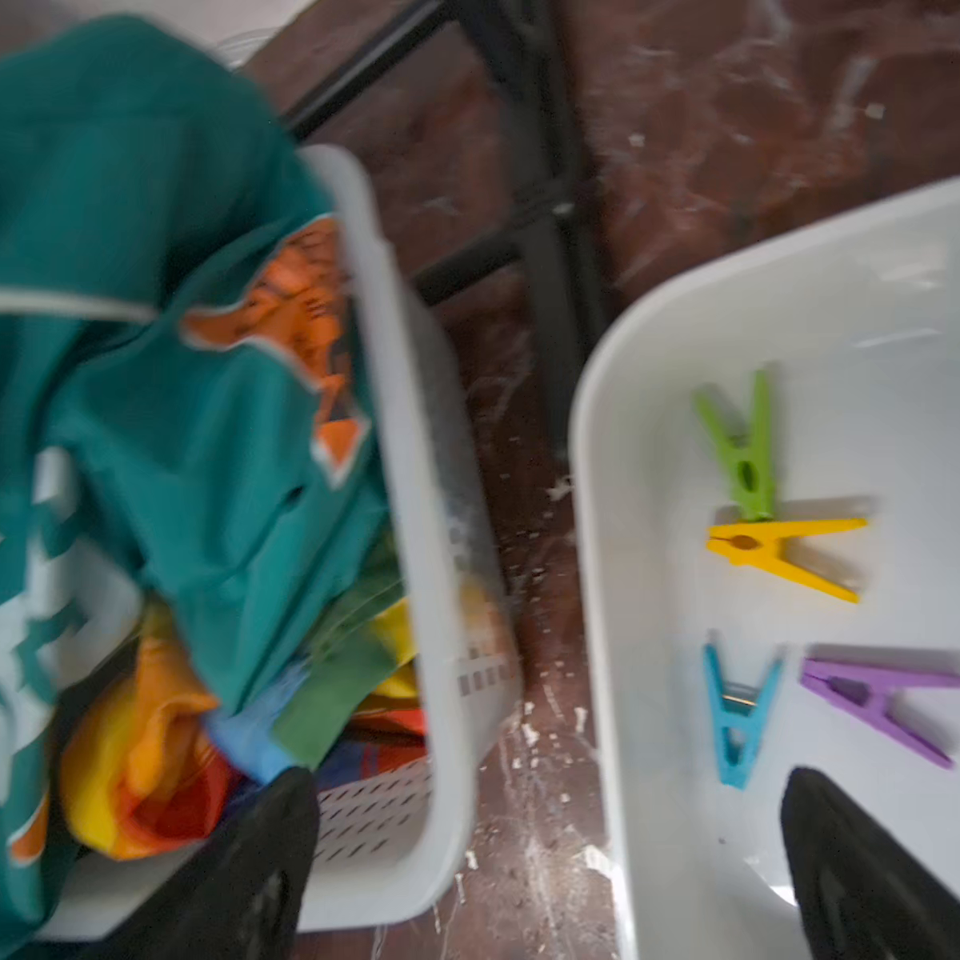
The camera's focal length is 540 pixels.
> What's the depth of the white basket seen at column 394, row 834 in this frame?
The depth is 183 millimetres.
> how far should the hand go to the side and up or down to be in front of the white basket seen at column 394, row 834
Correction is 52 millimetres to the left and 94 millimetres down.
